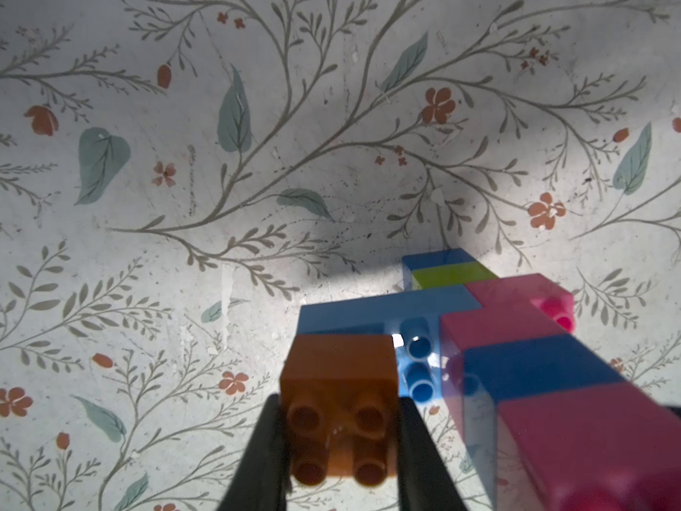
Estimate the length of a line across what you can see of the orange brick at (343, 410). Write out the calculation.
Physical size ≈ 2.9 cm
Endpoints: (283, 410), (397, 411)
Size in the image = √((397 − 283)² + (411 − 410)²) = 114 px
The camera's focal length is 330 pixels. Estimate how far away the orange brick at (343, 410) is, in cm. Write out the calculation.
Depth = focal length × physical size ÷ size in the image = 330 × 2.9 ÷ 114 = 8.4 cm
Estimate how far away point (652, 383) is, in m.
0.198
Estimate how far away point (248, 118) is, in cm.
14.1
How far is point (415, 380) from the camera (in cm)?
10.7
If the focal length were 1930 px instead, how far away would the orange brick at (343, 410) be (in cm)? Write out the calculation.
Depth = focal length × physical size ÷ size in the image = 1930 × 2.9 ÷ 114 = 49.1 cm
